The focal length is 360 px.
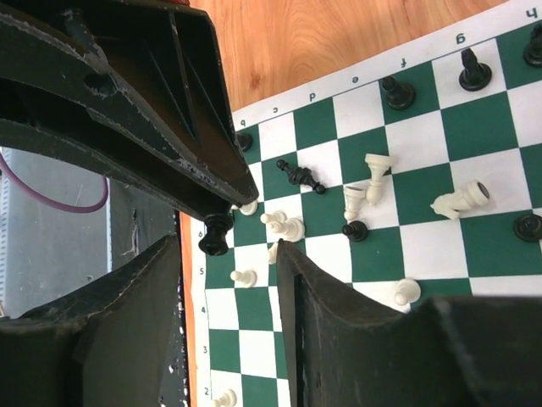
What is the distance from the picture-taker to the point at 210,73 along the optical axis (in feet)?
0.50

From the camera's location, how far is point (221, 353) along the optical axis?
0.33 meters

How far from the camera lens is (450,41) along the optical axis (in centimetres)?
25.4

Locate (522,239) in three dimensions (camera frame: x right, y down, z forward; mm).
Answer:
(143, 20, 218)

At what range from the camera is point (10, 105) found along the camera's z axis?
107mm

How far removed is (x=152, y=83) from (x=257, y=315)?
234mm

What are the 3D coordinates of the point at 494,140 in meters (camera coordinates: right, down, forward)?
(0.137, -0.039, 0.234)

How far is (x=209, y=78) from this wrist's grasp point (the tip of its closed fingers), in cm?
7.1

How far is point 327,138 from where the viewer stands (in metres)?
0.30

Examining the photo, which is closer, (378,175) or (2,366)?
(2,366)

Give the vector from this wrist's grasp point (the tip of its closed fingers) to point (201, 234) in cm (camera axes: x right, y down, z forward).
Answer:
(-5.1, 1.4, 21.3)

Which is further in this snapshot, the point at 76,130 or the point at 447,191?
the point at 447,191

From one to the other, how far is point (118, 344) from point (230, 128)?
10.6 centimetres

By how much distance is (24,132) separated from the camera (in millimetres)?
112

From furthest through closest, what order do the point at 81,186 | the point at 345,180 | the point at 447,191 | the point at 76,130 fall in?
the point at 81,186, the point at 345,180, the point at 447,191, the point at 76,130

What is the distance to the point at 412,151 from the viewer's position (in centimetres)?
26.0

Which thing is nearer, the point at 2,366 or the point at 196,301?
the point at 2,366

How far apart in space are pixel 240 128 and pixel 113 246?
9.10 inches

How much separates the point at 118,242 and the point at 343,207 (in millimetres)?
291

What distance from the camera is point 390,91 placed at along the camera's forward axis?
25.3 cm

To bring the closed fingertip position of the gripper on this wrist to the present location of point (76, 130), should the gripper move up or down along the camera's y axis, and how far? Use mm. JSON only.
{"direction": "up", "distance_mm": 43}

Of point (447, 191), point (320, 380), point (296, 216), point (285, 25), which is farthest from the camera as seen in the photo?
point (285, 25)

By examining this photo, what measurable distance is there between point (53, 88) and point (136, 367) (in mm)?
78

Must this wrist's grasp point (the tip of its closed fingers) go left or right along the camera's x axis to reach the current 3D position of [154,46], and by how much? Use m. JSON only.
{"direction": "left", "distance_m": 0.026}

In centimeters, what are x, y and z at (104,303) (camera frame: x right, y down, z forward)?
(-3.7, 2.2, 7.8)

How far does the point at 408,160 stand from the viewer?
260 mm
